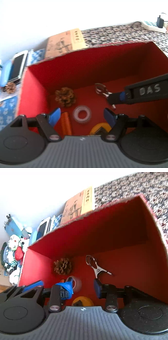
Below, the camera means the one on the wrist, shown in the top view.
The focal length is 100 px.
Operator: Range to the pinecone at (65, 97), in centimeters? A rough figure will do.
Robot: 22 centimeters
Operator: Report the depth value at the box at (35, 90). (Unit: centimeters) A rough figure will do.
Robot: 19 centimeters
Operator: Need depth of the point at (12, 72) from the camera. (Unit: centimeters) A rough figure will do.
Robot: 36 centimeters
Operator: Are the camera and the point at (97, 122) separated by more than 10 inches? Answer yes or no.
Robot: no
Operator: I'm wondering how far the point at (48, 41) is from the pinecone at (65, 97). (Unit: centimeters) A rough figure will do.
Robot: 37 centimeters
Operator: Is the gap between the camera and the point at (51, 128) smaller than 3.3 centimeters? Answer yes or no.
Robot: no
